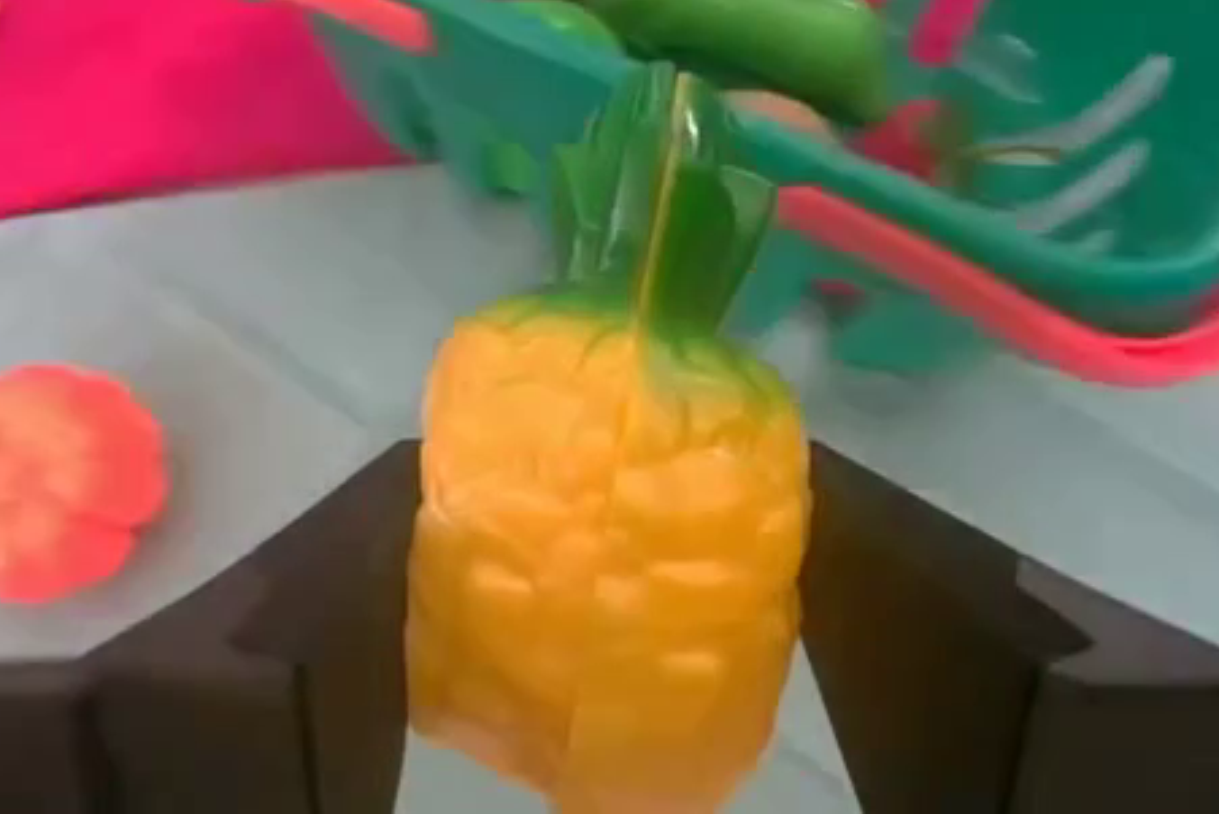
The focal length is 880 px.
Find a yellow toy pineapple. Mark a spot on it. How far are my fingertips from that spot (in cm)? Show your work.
Where the fingertips would meet: at (625, 472), depth ≈ 10.9 cm
Yellow toy pineapple: at (614, 498), depth ≈ 8.2 cm
Forward = object depth - fingertip depth = 8.2 - 10.9 = -2.7 cm
Right of the fingertips ≈ -0.4 cm
Down from the fingertips ≈ -0.2 cm
Total distance = sqrt(forward^2 + right^2 + down^2) = sqrt((-2.7)^2 + (-0.4)^2 + (-0.2)^2) = 2.7 cm
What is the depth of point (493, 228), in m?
0.246
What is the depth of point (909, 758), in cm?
7.5
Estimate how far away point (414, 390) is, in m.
0.228
